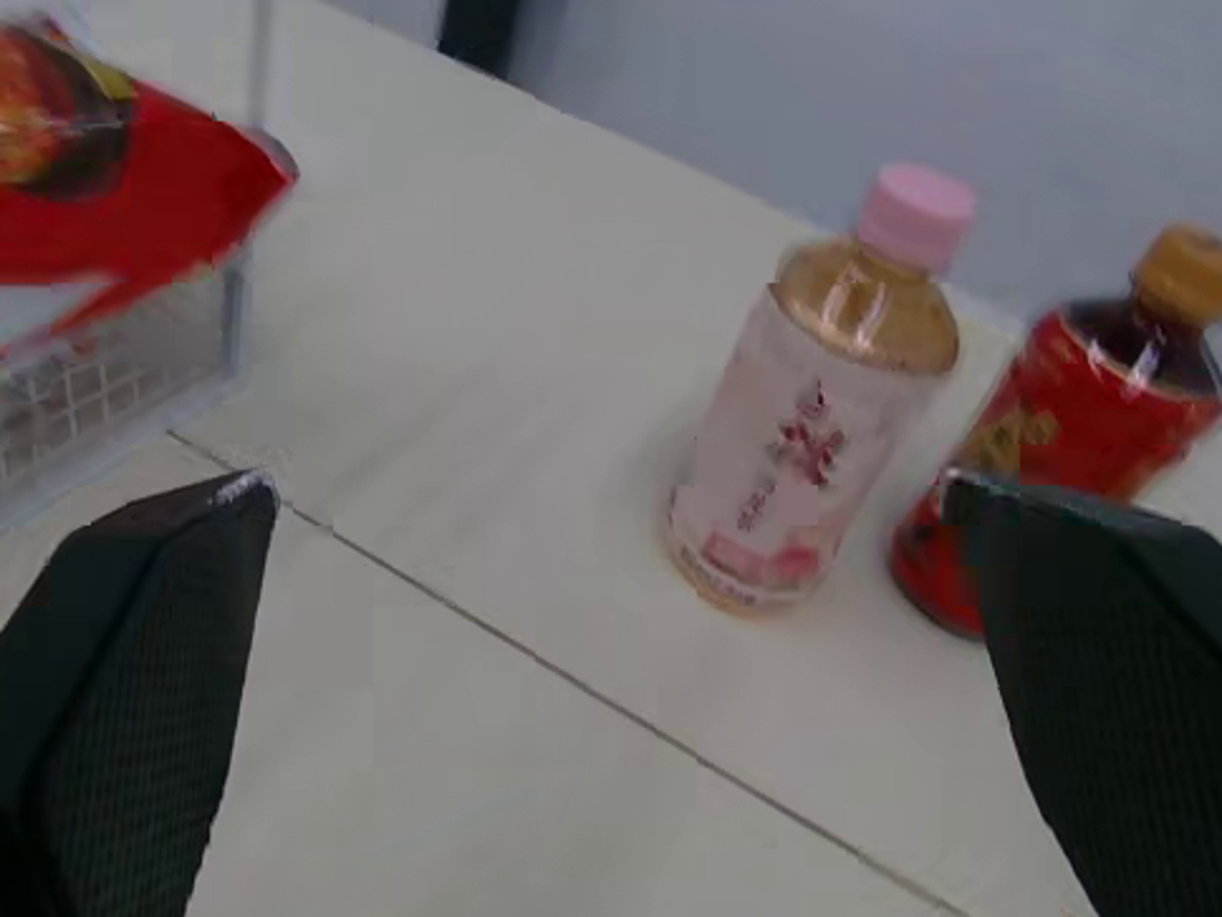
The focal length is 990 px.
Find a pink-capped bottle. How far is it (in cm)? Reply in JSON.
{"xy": [816, 428], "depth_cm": 29.4}
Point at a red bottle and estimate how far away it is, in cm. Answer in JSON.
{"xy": [1064, 445], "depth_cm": 31.0}
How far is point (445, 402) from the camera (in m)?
0.39
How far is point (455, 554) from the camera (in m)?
0.34
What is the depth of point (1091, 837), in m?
0.08
